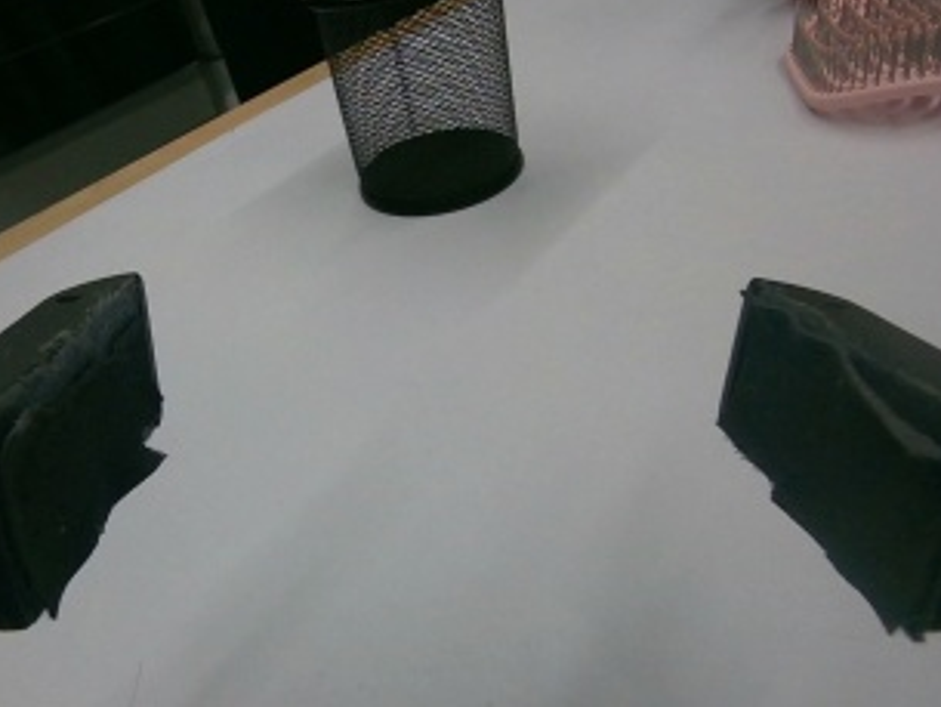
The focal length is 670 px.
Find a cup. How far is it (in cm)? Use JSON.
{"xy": [430, 91], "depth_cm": 28.5}
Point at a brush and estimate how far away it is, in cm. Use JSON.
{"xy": [902, 38], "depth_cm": 30.0}
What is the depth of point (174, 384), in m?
0.26
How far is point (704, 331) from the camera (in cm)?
21.9
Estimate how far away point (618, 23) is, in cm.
47.6
